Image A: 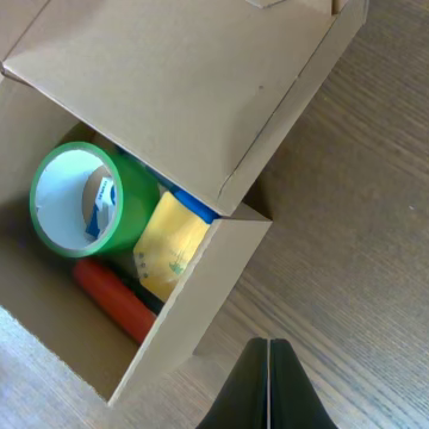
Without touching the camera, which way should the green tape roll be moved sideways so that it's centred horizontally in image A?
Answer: right
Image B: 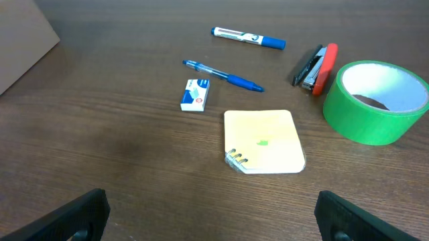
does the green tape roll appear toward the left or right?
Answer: right
